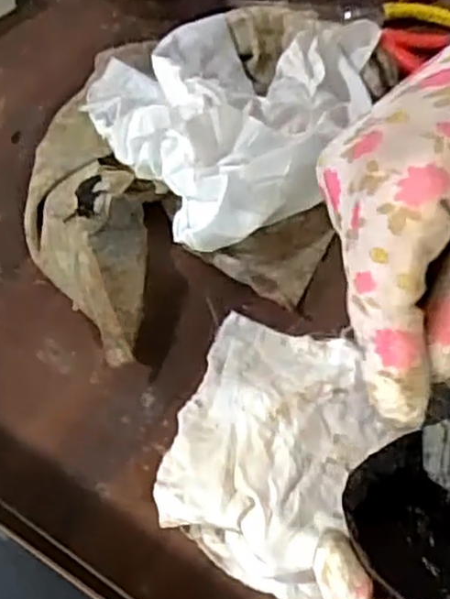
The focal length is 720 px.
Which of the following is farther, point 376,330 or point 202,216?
point 202,216

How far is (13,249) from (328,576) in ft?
0.999

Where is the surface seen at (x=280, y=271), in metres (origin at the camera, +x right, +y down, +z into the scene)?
(0.034, -0.015, 0.456)

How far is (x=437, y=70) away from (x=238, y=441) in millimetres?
201

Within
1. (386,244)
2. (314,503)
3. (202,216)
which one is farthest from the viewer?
(202,216)

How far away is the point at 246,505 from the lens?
34.1cm

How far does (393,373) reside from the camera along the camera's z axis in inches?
8.81

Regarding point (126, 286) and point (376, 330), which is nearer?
point (376, 330)

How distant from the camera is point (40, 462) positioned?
0.382 meters

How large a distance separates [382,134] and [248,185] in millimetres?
218

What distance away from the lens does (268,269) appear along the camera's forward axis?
456 mm

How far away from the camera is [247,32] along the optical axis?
0.513 m

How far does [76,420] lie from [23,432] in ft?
0.099

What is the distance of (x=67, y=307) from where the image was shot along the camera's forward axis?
0.434 metres

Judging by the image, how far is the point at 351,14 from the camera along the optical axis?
0.551 m

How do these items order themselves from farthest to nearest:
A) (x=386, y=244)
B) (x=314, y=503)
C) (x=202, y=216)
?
1. (x=202, y=216)
2. (x=314, y=503)
3. (x=386, y=244)

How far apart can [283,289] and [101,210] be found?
11.8 cm

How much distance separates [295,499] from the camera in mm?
341

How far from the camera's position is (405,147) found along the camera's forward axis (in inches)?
8.38

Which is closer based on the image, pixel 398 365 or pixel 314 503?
pixel 398 365

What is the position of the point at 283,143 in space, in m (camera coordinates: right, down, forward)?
(0.033, -0.086, 0.439)

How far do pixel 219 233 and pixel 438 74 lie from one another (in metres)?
0.218

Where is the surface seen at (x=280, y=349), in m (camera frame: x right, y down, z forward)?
(0.032, 0.031, 0.425)
